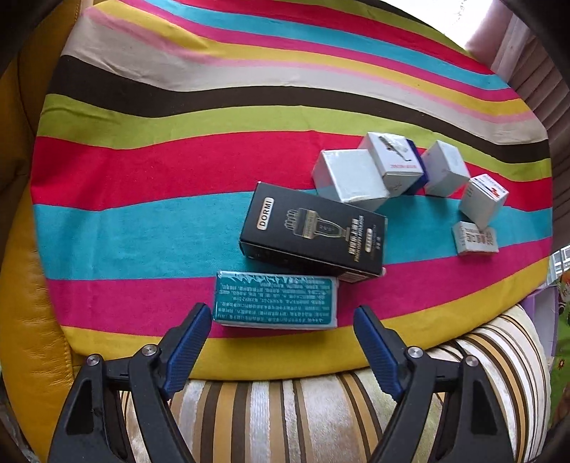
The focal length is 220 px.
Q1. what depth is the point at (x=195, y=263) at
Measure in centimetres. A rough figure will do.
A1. It's roughly 15 cm from the lens.

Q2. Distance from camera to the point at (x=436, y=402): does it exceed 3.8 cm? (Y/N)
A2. Y

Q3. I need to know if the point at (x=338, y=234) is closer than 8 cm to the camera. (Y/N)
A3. N

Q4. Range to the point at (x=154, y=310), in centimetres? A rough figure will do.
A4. Somewhere near 13 cm.

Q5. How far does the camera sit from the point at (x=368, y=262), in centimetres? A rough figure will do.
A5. I'd estimate 12 cm.

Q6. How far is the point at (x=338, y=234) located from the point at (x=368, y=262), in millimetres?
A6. My estimate is 23 mm.

